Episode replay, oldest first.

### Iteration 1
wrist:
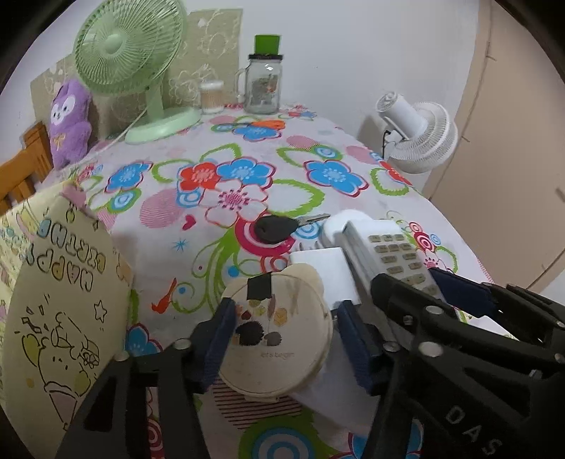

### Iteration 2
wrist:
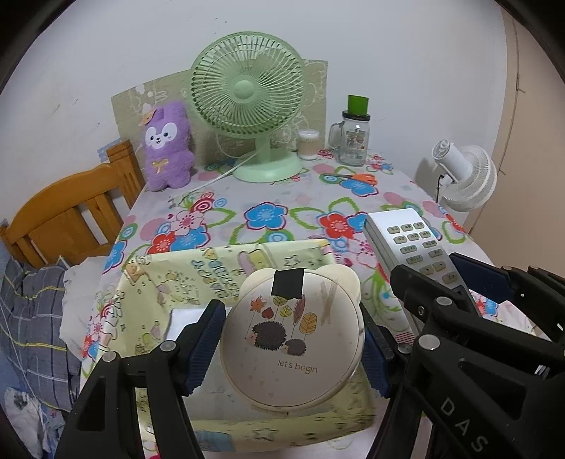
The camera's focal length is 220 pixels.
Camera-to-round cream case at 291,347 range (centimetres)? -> 8.9
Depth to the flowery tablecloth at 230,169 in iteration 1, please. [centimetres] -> 25.0
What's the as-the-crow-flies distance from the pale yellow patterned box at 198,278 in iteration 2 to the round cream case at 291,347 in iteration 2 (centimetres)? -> 14.1
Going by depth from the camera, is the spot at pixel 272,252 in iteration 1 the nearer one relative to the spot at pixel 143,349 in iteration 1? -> no
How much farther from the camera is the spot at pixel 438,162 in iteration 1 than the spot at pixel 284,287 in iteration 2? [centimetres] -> 38.0
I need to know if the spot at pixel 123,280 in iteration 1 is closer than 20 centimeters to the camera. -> yes
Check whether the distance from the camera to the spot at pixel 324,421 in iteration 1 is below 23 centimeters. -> yes
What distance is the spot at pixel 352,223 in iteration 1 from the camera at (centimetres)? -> 13.8
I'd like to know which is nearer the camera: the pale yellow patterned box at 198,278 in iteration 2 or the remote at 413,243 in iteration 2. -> remote
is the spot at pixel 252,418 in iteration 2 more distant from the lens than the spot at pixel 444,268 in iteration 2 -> yes
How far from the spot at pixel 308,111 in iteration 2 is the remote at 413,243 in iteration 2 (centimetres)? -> 55.6
